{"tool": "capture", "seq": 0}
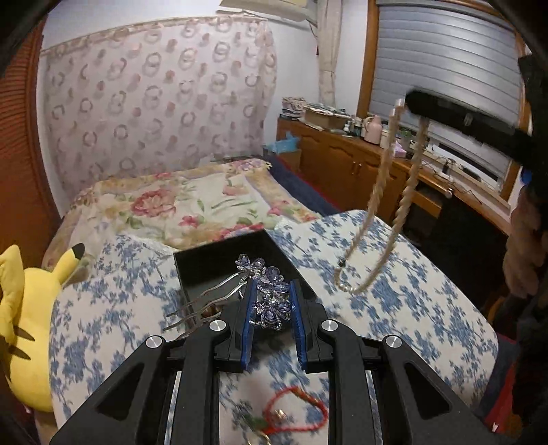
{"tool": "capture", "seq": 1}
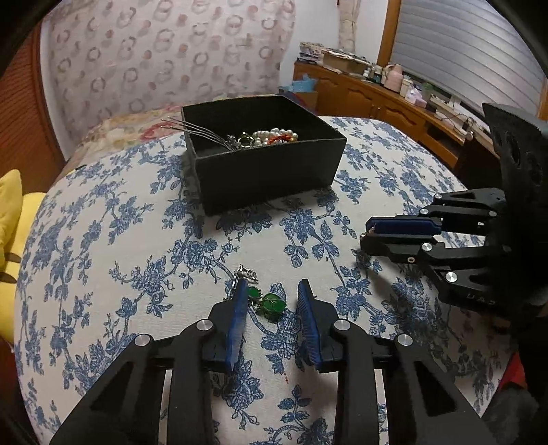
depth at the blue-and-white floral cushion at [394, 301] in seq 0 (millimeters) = 277
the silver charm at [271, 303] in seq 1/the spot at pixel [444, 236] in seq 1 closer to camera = silver charm at [271, 303] in seq 1
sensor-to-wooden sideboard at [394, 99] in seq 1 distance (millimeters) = 1024
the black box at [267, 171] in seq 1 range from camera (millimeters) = 157
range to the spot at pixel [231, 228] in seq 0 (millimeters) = 813
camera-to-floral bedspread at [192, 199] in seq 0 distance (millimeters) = 1010
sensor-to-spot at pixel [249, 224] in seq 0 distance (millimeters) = 857
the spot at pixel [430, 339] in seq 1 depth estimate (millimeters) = 115
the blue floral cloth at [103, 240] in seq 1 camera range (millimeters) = 142
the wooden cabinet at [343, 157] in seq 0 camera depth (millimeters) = 1521
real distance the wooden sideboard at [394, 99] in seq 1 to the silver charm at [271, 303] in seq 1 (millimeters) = 1522
